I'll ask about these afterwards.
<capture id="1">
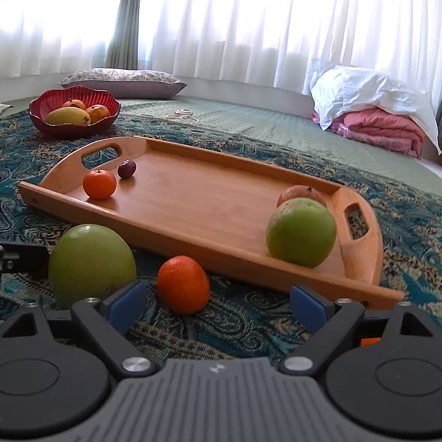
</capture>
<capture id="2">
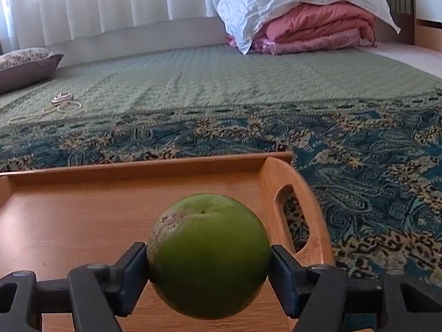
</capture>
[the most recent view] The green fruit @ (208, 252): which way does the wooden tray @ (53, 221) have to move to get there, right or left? right
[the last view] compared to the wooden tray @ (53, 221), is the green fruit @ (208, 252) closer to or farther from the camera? closer
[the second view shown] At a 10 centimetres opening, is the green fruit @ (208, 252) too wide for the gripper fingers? nope
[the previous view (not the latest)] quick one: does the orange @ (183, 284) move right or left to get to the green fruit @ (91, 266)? left
